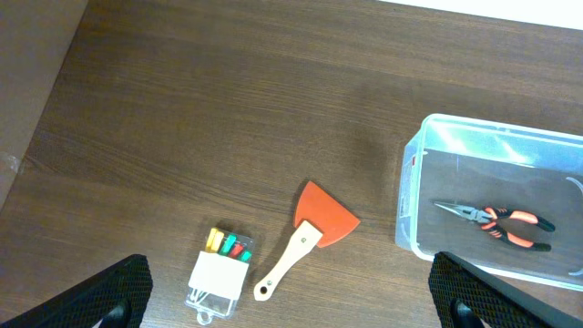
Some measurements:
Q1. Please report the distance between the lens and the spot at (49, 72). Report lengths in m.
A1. 0.502

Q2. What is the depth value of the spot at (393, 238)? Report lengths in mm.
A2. 441

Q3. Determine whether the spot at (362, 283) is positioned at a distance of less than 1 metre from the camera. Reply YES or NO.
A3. YES

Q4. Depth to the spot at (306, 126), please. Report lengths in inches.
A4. 19.2

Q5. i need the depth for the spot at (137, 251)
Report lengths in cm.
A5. 44.1

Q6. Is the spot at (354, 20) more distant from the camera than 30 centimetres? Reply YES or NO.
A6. YES

